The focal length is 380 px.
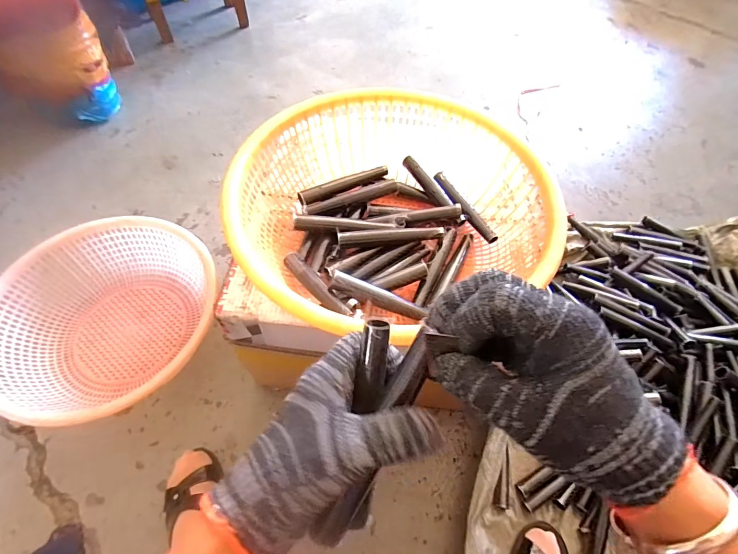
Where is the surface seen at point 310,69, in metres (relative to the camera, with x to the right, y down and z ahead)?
(-0.203, -0.722, 1.309)

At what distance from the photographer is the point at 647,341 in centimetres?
71.4

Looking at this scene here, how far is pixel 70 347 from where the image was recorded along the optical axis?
29.79 inches

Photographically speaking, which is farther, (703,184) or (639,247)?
(703,184)

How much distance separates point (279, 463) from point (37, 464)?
73.8 cm

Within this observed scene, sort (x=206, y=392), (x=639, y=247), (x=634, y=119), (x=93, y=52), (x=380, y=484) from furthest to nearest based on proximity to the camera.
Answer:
(x=634, y=119), (x=93, y=52), (x=639, y=247), (x=206, y=392), (x=380, y=484)

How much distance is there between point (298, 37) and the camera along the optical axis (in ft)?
4.68

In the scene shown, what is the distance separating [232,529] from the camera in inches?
7.23

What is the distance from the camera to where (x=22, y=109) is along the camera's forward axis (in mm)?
1007

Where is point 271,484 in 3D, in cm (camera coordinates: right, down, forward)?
(-4.9, 10.5, 19.1)

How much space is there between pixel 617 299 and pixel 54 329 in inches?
45.72

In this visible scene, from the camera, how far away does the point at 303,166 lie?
58.1 cm

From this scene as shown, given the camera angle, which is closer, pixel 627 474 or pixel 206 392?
pixel 627 474

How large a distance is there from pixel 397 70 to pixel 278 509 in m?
1.38

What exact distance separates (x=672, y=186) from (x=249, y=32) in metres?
1.52

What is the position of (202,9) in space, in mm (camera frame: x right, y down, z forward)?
(-627, -1007, 1413)

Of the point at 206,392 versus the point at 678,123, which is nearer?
the point at 206,392

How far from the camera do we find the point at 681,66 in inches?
55.38

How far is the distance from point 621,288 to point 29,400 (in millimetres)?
1155

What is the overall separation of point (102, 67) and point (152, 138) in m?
0.22

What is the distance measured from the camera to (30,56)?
3.111 ft

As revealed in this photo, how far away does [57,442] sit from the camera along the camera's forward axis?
674mm

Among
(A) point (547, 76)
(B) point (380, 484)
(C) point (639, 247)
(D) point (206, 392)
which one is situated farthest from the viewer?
(A) point (547, 76)
